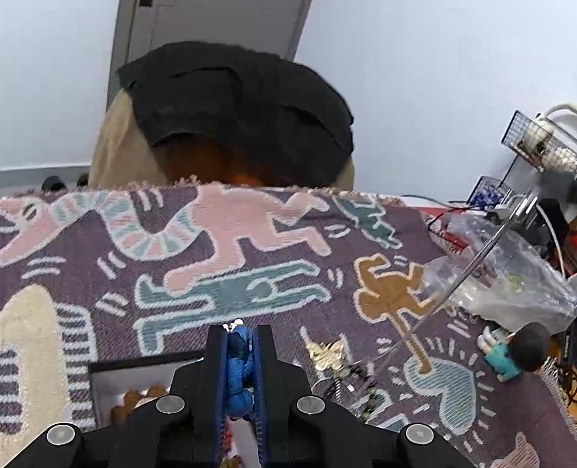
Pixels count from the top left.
As seen in the photo, which lies farther from the camera: the patterned purple blanket @ 50,281 or the spot at pixel 451,37?
=> The spot at pixel 451,37
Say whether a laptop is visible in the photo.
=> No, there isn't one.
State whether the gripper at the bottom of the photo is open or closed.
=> The gripper looks closed or nearly closed, with its dark jaws close together around something blue.
distance the spot at pixel 451,37 and the black jacket @ 240,114
(in cm) Roughly is fine.
=> 80 cm
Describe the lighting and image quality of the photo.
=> The scene is evenly and brightly lit, but the image is somewhat soft, with smeared fine detail.
which one is more distant the black jacket @ 240,114 or the small figurine @ 517,353
=> The black jacket
